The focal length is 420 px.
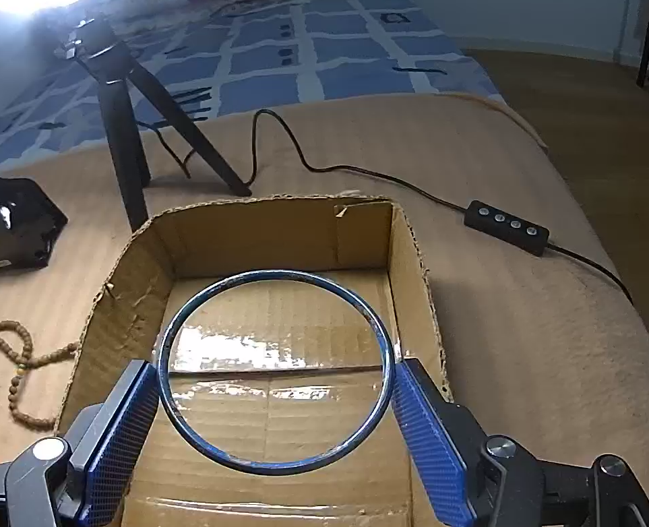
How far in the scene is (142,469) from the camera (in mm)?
199

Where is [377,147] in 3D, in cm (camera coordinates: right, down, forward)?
(5.4, -11.3, 39.8)

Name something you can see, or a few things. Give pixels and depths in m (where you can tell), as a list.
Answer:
- shallow corrugated cardboard box (418, 267): 0.210 m
- thin blue metal bangle (275, 372)

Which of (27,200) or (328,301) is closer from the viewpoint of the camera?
(328,301)

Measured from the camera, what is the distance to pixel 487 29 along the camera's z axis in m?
1.361

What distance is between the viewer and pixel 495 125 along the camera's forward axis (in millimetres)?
421

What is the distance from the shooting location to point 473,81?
1.686ft

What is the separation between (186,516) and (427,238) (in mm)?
249

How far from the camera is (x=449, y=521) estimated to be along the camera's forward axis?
0.069 meters

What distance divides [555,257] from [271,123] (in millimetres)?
323

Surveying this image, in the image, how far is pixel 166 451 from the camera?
0.678 feet

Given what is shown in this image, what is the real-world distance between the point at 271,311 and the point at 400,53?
529 mm

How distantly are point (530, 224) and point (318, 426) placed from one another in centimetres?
21.6

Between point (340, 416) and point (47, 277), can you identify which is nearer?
point (340, 416)

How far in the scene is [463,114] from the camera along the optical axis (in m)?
0.435

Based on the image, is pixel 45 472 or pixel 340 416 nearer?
pixel 45 472

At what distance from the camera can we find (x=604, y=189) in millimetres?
847

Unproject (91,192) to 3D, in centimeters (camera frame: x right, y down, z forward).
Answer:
(-25.1, -7.8, 39.4)
